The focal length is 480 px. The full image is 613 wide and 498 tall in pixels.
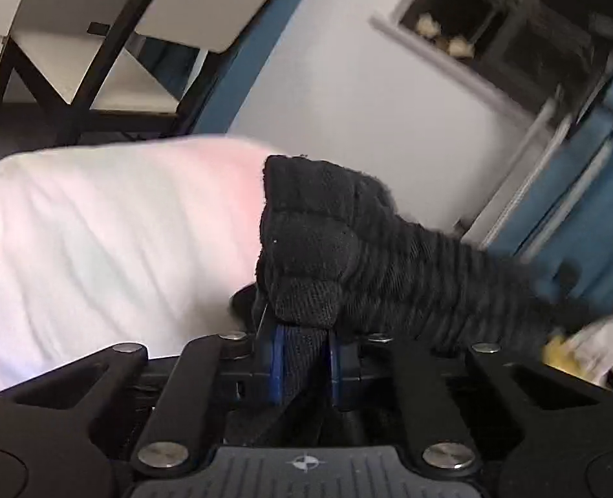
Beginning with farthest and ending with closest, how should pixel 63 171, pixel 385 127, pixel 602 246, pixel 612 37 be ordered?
pixel 385 127, pixel 602 246, pixel 612 37, pixel 63 171

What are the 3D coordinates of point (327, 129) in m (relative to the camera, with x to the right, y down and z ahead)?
(0.070, -0.396, 1.597)

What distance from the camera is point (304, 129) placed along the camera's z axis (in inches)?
64.04

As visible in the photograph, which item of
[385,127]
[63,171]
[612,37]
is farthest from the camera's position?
[385,127]

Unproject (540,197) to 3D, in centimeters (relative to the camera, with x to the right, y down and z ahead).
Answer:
(63.1, -12.7, 120.5)

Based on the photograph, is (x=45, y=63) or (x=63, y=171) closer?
(x=63, y=171)

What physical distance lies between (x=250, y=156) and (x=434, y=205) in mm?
1122

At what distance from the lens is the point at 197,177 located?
0.38 meters

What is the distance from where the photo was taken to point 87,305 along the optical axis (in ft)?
0.75

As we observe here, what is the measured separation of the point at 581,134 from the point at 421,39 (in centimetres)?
59.5

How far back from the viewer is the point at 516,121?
1.35m

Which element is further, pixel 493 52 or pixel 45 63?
pixel 493 52

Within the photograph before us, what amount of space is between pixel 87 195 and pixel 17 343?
0.13m

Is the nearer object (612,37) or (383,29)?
(612,37)

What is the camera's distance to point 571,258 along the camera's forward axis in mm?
1324

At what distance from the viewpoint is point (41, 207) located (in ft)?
0.83

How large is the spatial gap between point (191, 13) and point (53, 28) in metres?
0.47

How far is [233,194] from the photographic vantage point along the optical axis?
397mm

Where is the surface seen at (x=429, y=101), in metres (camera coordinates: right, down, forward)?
(0.387, -0.456, 1.445)

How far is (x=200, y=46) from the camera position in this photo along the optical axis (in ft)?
3.20

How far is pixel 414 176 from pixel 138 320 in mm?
1356

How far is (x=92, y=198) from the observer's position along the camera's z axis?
289 mm

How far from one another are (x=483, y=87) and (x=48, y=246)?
55.34 inches
